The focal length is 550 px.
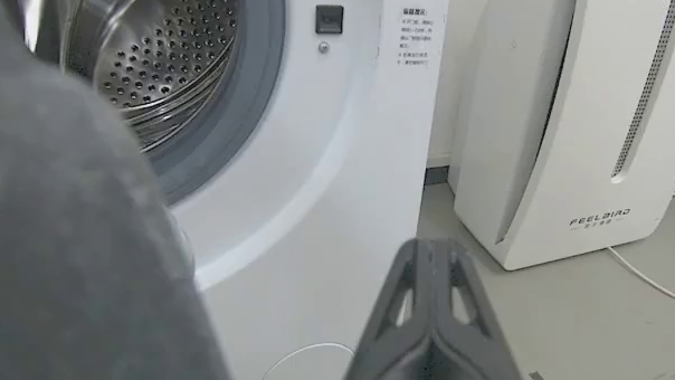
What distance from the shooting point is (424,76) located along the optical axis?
0.471 metres

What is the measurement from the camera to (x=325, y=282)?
555 millimetres

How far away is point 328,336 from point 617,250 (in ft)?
2.259

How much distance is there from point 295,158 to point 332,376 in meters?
0.280

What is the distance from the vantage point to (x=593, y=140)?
797 mm

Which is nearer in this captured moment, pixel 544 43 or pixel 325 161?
pixel 325 161

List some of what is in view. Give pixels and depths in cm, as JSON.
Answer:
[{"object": "big white front-loading washing machine", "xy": [359, 170], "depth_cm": 50.0}]

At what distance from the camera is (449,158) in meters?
1.170

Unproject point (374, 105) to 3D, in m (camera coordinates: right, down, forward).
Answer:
(0.032, -0.071, 0.472)

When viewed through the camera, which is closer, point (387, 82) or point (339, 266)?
point (387, 82)

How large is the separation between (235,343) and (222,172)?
0.589 ft

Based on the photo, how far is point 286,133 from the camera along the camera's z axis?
0.483 meters

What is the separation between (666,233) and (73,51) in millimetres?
1078

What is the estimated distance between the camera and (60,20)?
73.7 centimetres

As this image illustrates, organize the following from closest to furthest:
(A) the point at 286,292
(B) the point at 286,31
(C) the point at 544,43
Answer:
(B) the point at 286,31 < (A) the point at 286,292 < (C) the point at 544,43

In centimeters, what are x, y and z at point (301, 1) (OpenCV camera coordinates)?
(-2.6, -14.1, 43.1)

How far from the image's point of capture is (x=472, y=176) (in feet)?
3.224

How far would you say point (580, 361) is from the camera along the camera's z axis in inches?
29.81
